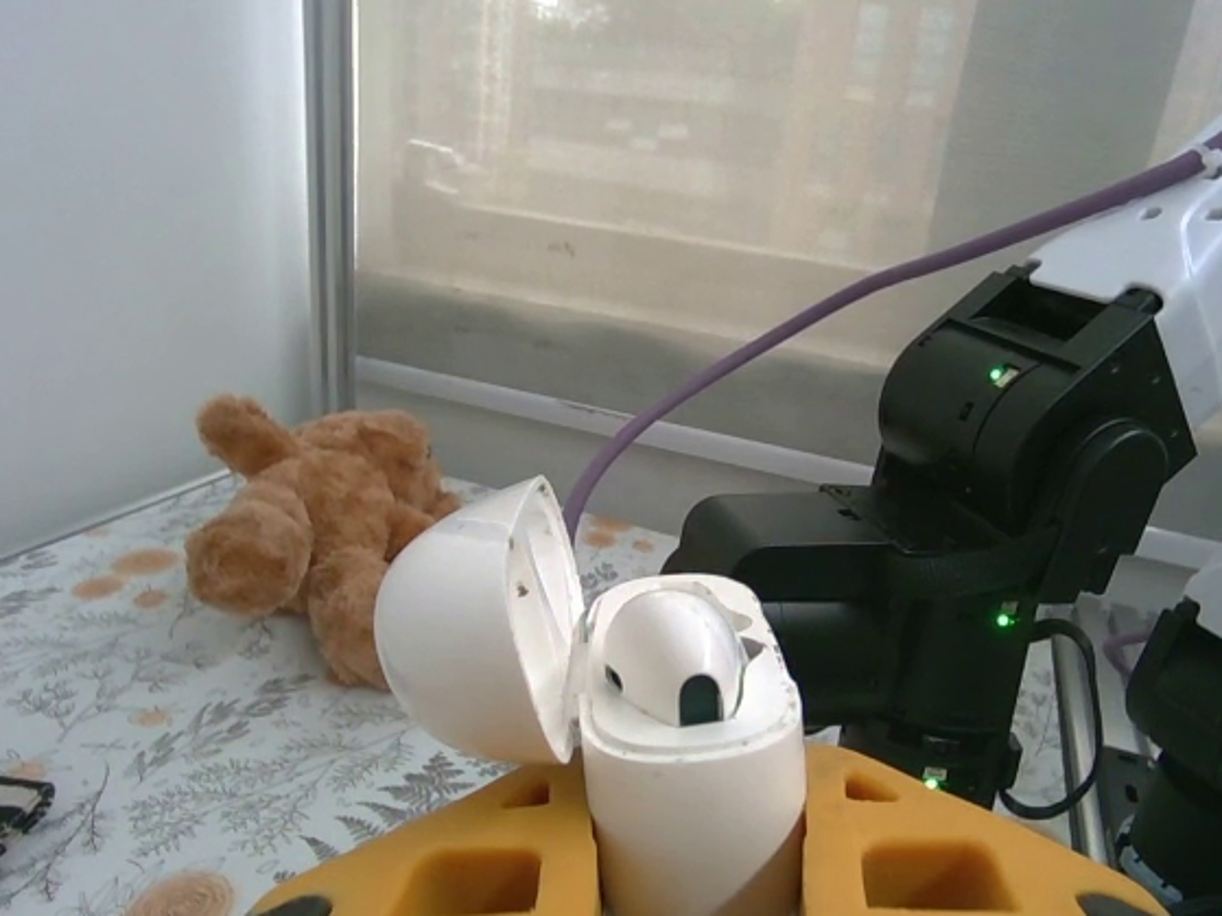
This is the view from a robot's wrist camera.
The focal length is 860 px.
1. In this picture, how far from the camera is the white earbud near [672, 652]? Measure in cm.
approximately 7.4 centimetres
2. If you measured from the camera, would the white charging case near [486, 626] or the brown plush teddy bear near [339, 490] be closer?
the white charging case
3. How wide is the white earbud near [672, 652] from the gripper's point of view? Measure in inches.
approximately 0.5 inches
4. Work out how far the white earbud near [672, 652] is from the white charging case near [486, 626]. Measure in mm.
approximately 16 millimetres
